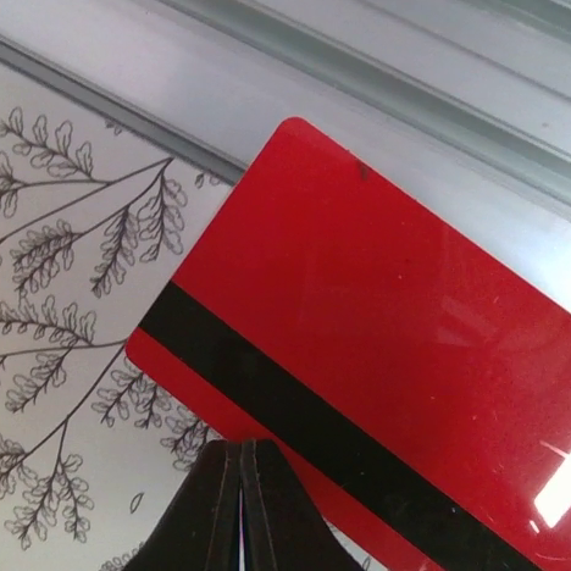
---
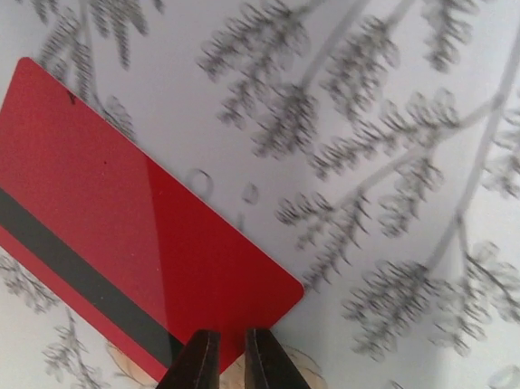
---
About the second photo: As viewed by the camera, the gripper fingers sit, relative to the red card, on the right.
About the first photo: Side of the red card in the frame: right.
